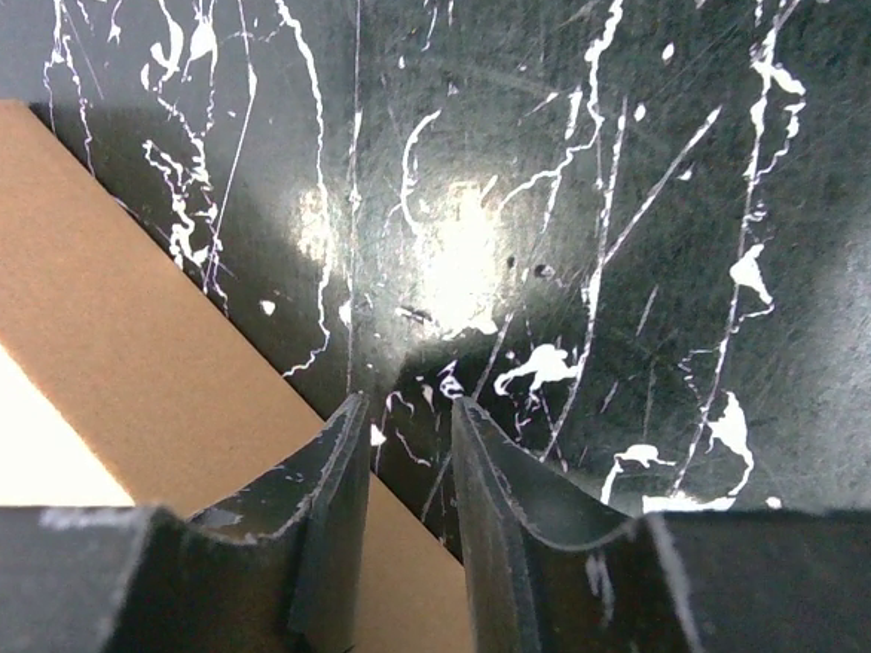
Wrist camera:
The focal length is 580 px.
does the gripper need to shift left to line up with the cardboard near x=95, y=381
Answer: yes
